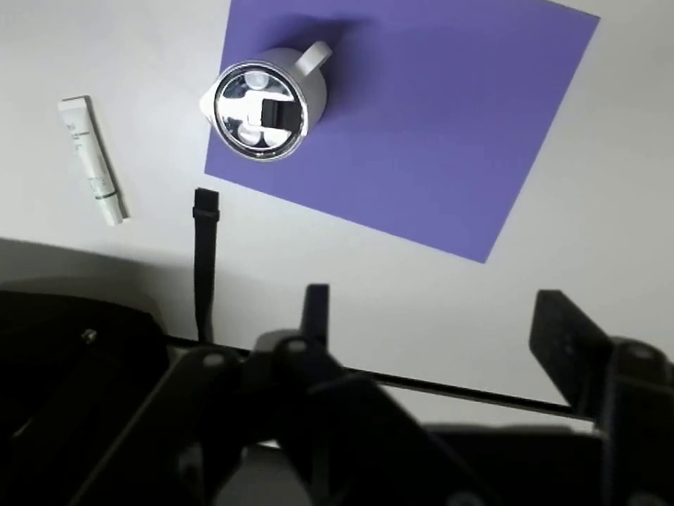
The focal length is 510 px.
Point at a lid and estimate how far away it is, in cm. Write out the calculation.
Pixel: (258, 104)
Endpoints: (259, 62), (259, 159)
Apparent size = 159 - 62 = 97 px
Real size ≈ 8.2 cm
Distance from the camera = focal length × real size / apparent size = 510 × 8.2 / 97 = 43.1 cm
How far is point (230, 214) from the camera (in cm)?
59.7
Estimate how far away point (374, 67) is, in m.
0.500
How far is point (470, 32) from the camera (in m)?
0.475
